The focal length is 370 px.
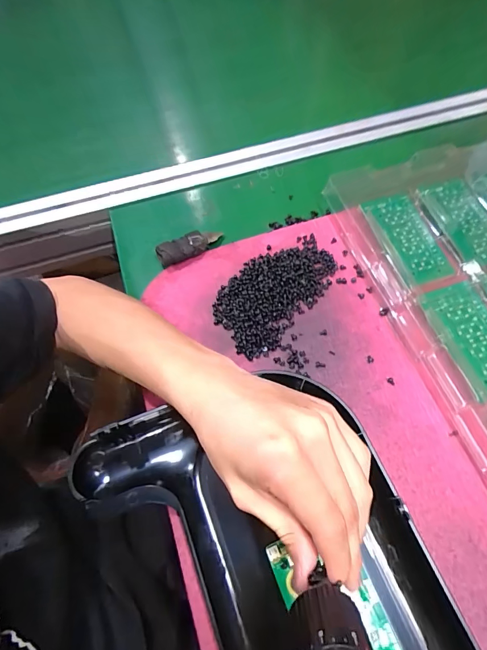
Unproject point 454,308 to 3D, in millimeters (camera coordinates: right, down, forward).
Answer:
(196, -15, 345)

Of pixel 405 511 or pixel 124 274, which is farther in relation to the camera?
pixel 124 274

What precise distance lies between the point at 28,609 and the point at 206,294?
1.063 ft

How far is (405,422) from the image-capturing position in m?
0.311

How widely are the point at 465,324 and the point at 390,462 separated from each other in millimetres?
144

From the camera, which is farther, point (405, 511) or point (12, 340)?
point (12, 340)

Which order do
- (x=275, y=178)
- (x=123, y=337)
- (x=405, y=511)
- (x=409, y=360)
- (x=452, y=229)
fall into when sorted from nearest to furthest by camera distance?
(x=405, y=511)
(x=123, y=337)
(x=409, y=360)
(x=452, y=229)
(x=275, y=178)

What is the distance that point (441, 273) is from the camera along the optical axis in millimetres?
367

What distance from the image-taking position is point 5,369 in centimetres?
30.2

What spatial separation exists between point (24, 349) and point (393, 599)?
0.338 m

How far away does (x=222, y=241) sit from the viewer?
1.328 feet

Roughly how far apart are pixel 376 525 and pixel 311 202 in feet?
1.057

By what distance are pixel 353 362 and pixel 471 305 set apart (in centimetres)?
12.4

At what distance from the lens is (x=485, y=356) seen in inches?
12.87

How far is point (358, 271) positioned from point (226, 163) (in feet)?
0.716

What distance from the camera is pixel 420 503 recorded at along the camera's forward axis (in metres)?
0.286

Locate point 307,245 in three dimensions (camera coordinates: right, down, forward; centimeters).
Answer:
(6.7, -8.4, 38.9)

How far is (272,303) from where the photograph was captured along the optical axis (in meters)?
0.353

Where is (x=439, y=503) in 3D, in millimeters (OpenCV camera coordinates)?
(150, 137, 285)

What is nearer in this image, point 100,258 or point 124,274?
point 124,274

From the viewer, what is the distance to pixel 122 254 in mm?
403

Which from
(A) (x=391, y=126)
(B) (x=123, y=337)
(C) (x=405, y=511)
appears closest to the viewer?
(C) (x=405, y=511)

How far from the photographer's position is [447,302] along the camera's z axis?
34.8 centimetres
